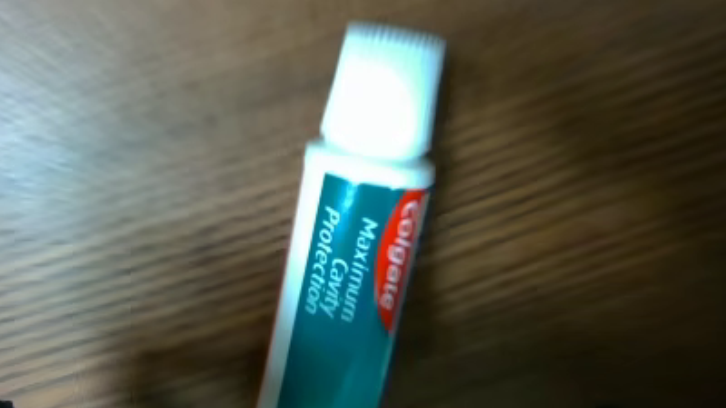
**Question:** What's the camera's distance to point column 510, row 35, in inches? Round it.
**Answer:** 4 in

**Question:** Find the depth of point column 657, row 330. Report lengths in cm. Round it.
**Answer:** 13 cm

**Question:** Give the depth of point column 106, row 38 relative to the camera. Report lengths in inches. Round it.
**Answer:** 4 in

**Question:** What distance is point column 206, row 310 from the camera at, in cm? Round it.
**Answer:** 11 cm

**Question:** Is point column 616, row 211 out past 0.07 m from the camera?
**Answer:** Yes

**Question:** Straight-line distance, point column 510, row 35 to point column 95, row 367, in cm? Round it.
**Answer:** 10 cm

